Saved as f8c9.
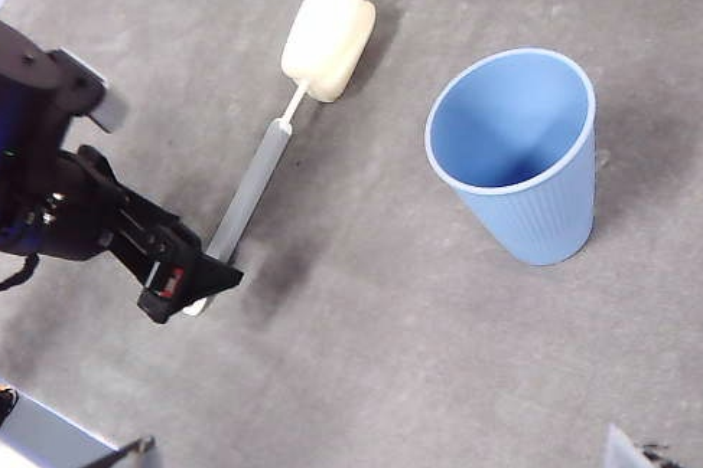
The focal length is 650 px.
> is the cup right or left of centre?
right
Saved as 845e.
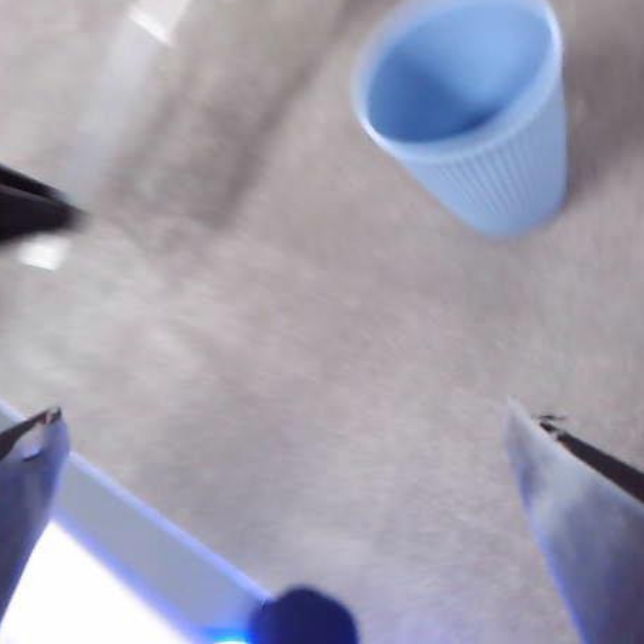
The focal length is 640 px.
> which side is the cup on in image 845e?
right
